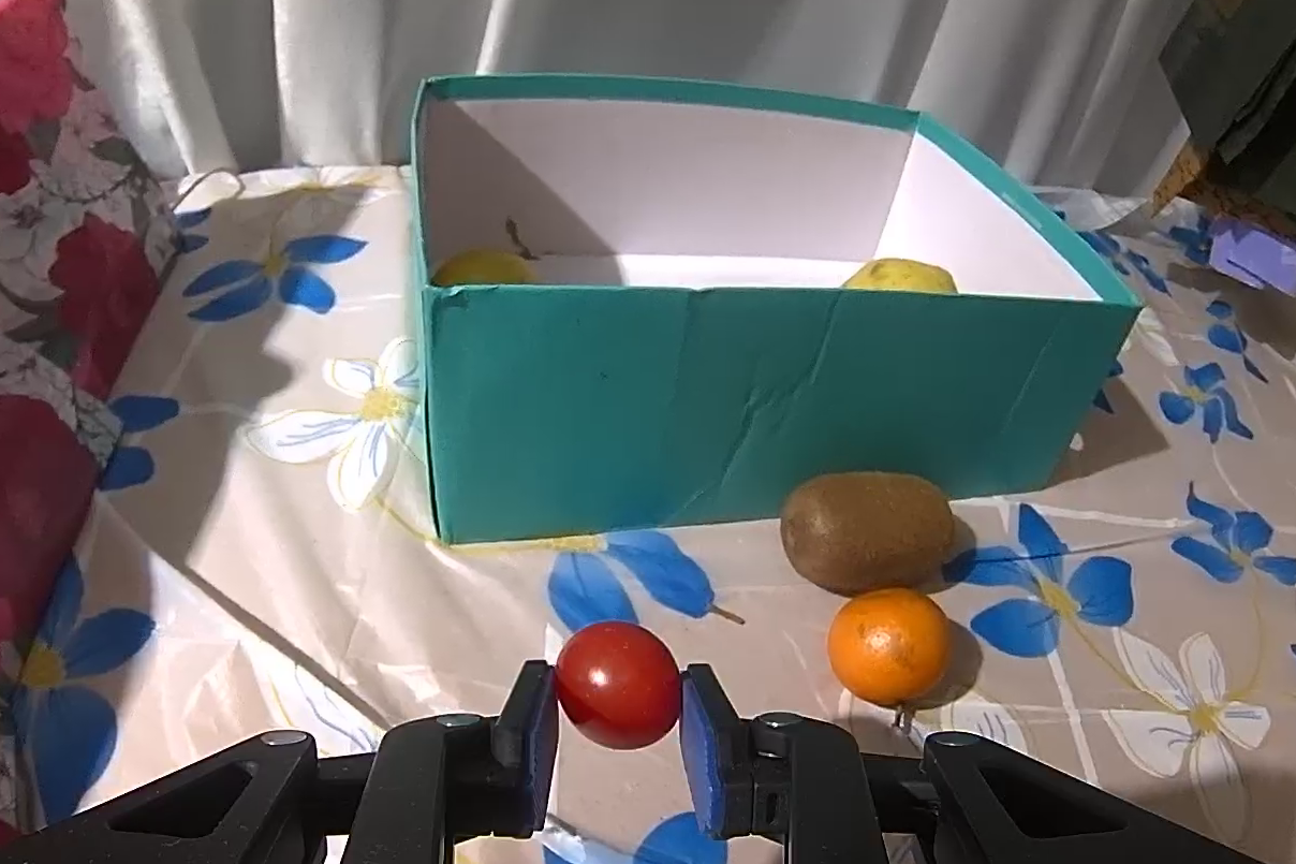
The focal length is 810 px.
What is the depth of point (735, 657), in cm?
27.2
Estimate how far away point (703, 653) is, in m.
0.271
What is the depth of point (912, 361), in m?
0.266
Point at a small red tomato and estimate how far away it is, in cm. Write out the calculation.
Location: (619, 685)
Edge pixels: (617, 621), (617, 748)
Apparent size = 748 - 621 = 127 px
Physical size ≈ 2.3 cm
Distance = focal length · physical size / apparent size = 810 · 2.3 / 127 = 14.7 cm
